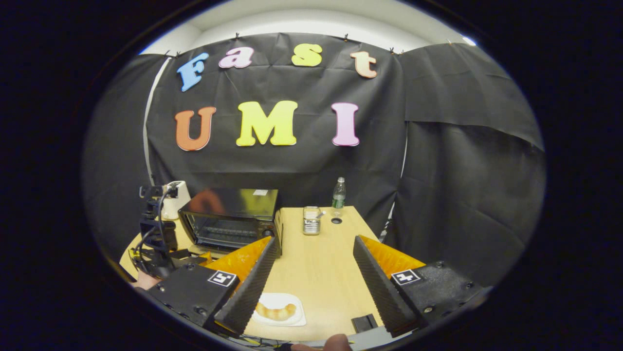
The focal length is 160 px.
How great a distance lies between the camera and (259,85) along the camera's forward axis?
0.757 meters

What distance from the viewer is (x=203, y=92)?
0.655 meters

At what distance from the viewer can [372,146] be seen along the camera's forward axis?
3.150 feet

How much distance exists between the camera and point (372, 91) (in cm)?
84.4

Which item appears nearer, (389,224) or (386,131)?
(386,131)

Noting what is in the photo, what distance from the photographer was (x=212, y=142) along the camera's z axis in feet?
2.592

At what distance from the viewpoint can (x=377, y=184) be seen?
1021 mm

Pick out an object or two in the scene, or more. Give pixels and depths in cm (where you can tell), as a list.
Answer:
- golden pastry [276,311]
- table [320,272]: 40.4 cm

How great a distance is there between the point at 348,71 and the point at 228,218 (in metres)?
1.155

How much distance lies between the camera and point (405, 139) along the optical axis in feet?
3.122

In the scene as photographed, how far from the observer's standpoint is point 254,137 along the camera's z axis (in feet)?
2.810

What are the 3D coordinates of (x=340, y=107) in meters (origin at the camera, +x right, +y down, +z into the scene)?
(0.177, -0.501, 0.871)

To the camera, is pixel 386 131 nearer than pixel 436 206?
No

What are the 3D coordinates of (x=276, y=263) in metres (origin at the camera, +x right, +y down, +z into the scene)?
(-0.118, 0.314, 0.436)

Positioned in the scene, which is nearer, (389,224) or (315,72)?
(315,72)

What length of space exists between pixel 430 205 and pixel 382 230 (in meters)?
0.555

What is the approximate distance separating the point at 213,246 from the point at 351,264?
1.596 feet

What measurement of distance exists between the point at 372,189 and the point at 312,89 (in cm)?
84.6
